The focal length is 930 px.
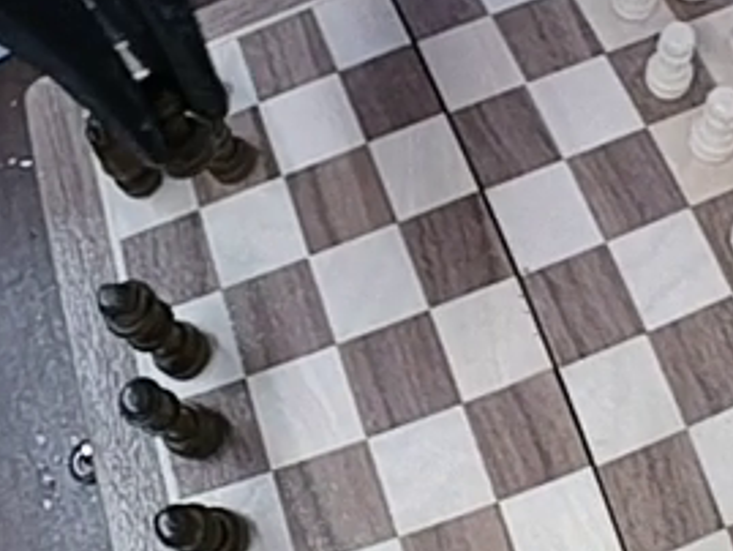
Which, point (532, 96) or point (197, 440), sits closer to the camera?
point (197, 440)

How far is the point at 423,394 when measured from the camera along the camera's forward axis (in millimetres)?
270

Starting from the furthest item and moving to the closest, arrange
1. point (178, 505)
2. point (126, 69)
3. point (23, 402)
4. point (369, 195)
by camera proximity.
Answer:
point (23, 402)
point (369, 195)
point (178, 505)
point (126, 69)

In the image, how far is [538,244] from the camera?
280 millimetres

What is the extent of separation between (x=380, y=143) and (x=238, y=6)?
8.2 cm

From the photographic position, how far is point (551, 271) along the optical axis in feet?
0.91

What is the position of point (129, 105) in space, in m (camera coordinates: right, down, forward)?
(-0.051, -0.037, 0.194)

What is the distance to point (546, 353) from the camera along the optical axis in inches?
10.56

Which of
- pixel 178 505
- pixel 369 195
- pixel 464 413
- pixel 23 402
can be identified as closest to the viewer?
pixel 178 505

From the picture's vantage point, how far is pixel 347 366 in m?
0.28

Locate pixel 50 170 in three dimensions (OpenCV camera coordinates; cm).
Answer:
(-11.4, -3.8, 32.1)

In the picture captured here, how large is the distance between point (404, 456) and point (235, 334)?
6.6 cm

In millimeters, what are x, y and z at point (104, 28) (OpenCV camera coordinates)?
(-57, -54, 192)

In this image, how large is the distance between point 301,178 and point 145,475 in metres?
0.11

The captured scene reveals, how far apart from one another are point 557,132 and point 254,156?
0.10 metres

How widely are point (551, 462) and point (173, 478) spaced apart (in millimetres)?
112

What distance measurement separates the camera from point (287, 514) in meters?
0.26

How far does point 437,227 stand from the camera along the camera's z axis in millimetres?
287

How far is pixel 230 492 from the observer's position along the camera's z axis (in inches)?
10.59

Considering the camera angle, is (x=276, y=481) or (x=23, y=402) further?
(x=23, y=402)

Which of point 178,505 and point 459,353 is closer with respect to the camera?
point 178,505

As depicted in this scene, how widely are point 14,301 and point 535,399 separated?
0.19 metres

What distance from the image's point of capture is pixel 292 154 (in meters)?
0.30
